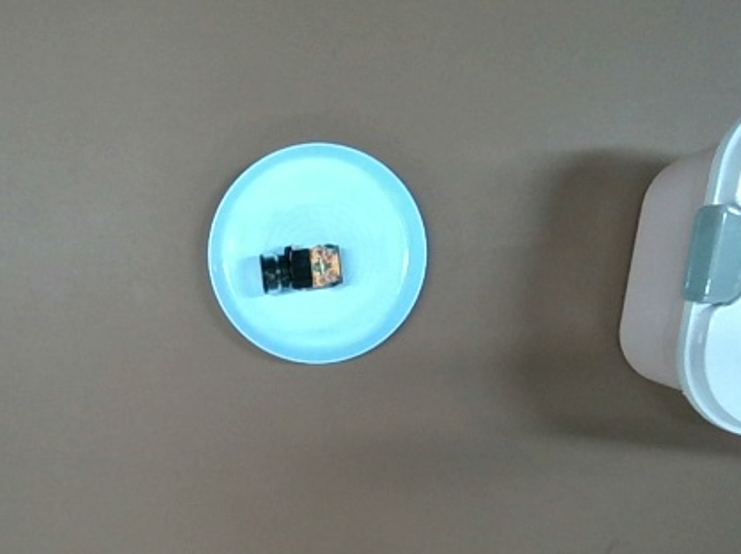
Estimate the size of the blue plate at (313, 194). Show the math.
Actual span: about 18.6 cm
Edges: (317, 144), (317, 363)
Span in the image = 363 - 144 = 219 px
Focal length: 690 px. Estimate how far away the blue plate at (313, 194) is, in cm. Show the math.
Distance = focal length * actual span / span in the image = 690 * 18.6 / 219 = 58.6 cm
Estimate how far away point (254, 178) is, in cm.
58.5
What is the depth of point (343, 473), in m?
0.628
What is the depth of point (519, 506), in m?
0.636
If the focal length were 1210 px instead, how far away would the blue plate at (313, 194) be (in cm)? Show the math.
Distance = focal length * actual span / span in the image = 1210 * 18.6 / 219 = 102.8 cm
